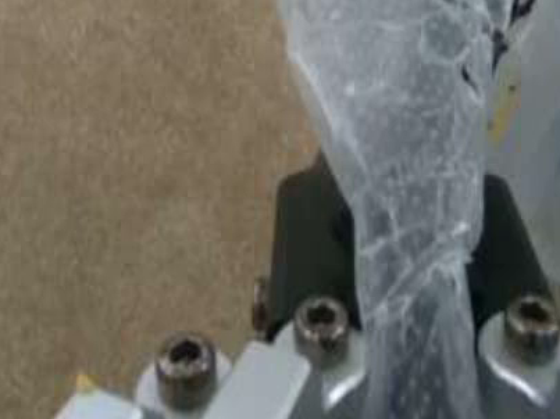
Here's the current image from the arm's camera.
### Find the depth of pixel (15,32). (Unit: cm)
48.7 cm.

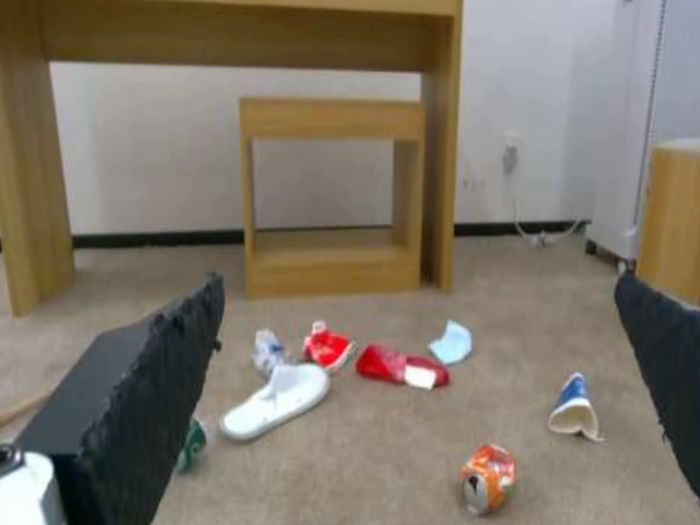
### Find the depth of pixel (353,196). (Unit: cm)
213.7 cm.

